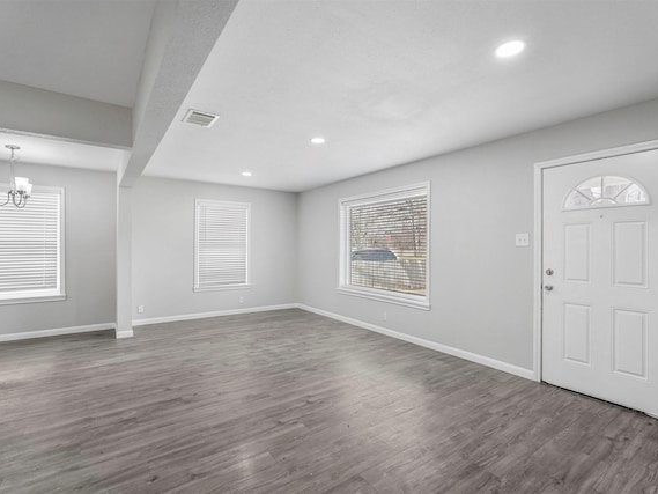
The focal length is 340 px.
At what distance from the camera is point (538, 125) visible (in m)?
3.31

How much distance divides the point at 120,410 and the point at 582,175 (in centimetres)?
461

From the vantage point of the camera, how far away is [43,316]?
515 centimetres

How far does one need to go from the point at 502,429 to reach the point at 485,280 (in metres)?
1.80

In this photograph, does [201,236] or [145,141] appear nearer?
[145,141]

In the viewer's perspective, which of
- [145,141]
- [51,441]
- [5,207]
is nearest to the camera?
[51,441]

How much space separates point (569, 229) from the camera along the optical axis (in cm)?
322

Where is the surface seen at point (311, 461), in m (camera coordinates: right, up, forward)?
(-0.11, -1.37, 2.16)

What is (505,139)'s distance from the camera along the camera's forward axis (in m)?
3.71

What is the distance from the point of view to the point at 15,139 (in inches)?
151

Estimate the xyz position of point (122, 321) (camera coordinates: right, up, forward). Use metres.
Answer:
(-3.10, -1.11, 5.06)

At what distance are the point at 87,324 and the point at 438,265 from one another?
5.56 m

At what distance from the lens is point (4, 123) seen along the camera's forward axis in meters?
2.77

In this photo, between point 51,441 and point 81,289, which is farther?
point 81,289

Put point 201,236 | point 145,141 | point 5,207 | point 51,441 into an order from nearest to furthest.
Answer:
point 51,441 → point 145,141 → point 5,207 → point 201,236

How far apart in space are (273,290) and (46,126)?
4989 millimetres

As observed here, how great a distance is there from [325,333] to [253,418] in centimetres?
268

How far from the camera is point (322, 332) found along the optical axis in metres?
5.40

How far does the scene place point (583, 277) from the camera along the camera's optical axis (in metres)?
3.14

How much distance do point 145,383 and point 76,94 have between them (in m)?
2.80

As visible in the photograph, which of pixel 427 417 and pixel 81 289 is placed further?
pixel 81 289

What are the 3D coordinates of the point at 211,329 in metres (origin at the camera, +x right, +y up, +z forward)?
(-1.96, -1.36, 5.59)

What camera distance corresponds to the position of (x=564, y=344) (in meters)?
3.25
